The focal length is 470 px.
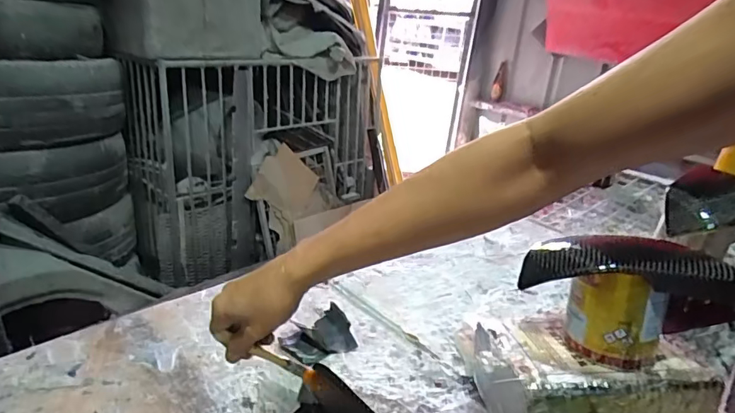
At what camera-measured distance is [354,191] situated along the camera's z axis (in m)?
2.157

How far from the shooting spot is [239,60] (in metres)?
1.567

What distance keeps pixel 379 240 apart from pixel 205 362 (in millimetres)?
428

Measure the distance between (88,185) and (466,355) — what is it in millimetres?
1264

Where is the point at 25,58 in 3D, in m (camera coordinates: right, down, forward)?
(-0.957, -0.414, 1.216)

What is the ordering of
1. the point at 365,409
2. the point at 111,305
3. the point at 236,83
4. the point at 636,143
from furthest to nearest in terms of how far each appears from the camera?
the point at 236,83 > the point at 111,305 > the point at 365,409 > the point at 636,143

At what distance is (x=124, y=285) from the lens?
4.647 feet

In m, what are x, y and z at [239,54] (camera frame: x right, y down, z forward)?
(-0.440, -0.522, 1.561)

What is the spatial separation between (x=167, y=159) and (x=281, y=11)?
689mm

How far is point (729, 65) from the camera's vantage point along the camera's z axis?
262mm

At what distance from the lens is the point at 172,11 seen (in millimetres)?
1376

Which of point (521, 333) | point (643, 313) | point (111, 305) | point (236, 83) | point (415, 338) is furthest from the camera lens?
point (236, 83)

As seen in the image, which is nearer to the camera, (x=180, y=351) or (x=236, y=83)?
(x=180, y=351)

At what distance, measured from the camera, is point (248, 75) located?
1.625 m

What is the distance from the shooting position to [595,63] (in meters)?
2.366

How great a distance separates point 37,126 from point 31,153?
3.35 inches

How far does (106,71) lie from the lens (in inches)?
55.80

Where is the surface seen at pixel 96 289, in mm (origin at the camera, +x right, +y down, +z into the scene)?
(-815, 249, 1348)

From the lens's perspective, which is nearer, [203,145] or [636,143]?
[636,143]

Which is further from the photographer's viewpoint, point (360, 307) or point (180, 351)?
point (360, 307)

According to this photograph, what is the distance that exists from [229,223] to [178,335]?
1024 mm

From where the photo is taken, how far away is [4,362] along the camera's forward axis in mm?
639

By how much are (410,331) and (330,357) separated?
0.501 feet
